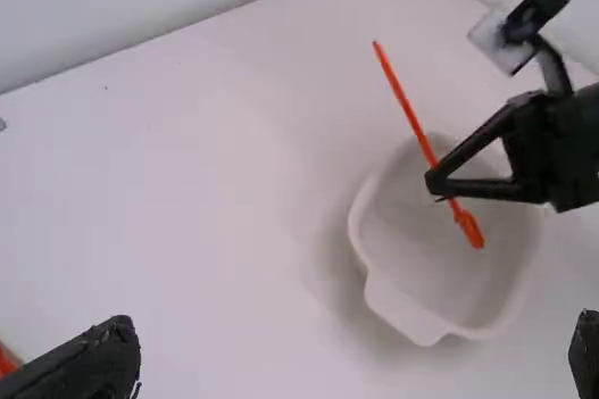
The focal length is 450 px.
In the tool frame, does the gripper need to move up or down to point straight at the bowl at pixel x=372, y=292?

down

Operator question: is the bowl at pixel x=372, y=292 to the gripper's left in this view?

no

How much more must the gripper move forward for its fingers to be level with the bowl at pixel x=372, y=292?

approximately 0.154 m

